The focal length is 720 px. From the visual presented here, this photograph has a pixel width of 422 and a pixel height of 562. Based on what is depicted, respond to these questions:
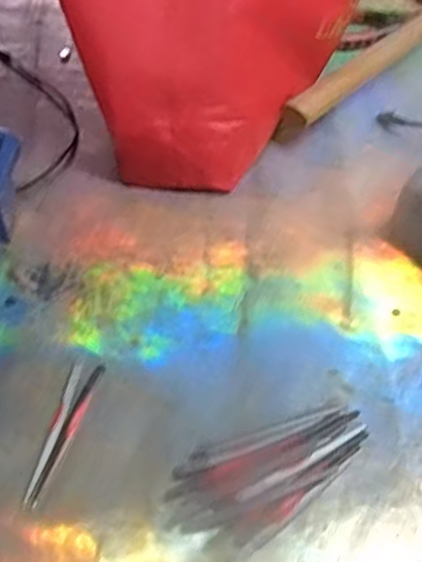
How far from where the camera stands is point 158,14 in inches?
22.08

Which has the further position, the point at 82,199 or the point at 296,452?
the point at 82,199

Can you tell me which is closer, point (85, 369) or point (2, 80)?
point (85, 369)

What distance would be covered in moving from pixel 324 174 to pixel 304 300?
140 millimetres

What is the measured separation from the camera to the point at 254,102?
24.09 inches

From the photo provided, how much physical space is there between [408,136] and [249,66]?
0.567 ft

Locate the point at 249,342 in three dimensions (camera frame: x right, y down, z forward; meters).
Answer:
(0.029, 0.046, 0.539)

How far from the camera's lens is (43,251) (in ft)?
1.954

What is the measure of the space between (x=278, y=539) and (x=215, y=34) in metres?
0.381

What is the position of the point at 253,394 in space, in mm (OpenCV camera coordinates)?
(30, 80, 511)

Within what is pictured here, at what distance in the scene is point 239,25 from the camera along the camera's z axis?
0.574 meters

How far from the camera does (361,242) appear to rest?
0.594 m

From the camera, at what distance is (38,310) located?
1.850 ft

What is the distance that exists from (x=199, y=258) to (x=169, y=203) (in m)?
0.067

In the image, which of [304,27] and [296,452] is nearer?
[296,452]

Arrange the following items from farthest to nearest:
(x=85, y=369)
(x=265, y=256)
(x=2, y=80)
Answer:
(x=2, y=80), (x=265, y=256), (x=85, y=369)

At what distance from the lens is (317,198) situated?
62.6cm

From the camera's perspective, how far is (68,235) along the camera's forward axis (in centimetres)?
60.7

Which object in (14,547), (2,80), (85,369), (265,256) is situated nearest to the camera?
(14,547)

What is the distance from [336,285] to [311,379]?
8.9 cm

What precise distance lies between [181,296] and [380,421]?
177 millimetres

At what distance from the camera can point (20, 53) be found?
76.0 cm

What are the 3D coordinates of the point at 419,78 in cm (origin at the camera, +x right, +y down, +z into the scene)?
(21.8, -21.2, 73.7)
